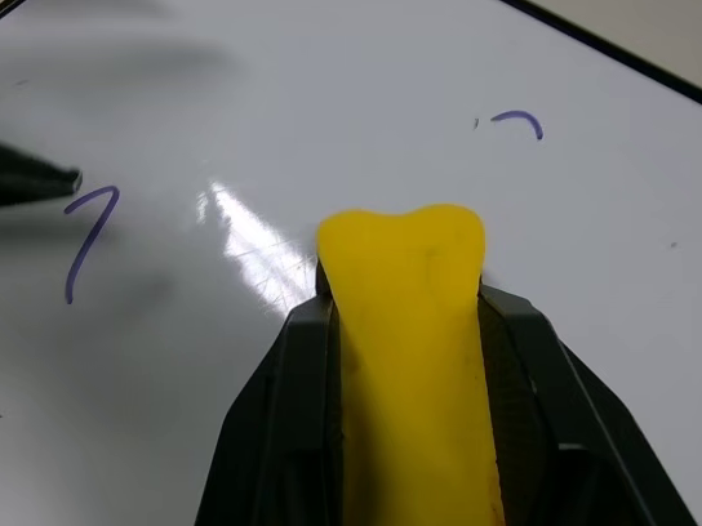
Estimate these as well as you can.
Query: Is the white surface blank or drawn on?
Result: Drawn on
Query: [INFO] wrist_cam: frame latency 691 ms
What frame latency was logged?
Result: The logged frame latency was 691 ms.
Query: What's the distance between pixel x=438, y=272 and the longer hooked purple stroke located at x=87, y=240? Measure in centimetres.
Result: About 8.7 centimetres, straight-line.
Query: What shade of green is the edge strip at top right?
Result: The edge strip at top right is black, not green.
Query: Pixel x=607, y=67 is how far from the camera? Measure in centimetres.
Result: Pixel x=607, y=67 sits about 13.7 centimetres away.
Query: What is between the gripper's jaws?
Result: A yellow object with a dipped end
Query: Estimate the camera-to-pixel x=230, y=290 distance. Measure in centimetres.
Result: 12.0 centimetres or so.
